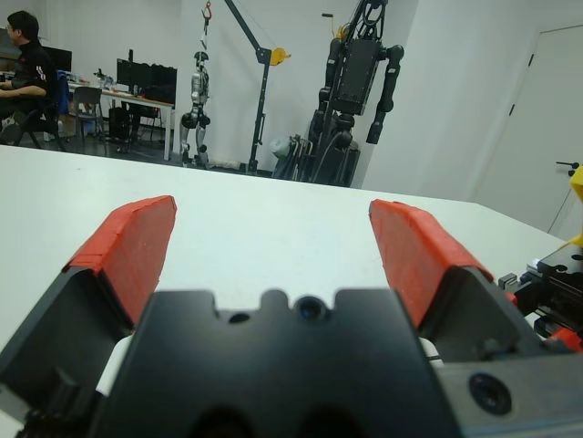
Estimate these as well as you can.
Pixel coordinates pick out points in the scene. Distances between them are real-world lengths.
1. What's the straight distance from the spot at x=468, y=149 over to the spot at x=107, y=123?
406 cm
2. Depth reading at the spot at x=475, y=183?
263 cm
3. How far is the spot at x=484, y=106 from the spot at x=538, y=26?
73 cm
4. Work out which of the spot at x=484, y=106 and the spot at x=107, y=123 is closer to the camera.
the spot at x=484, y=106
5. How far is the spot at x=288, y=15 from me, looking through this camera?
262 cm
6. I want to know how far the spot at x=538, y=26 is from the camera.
213 cm
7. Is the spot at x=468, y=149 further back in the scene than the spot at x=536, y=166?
yes
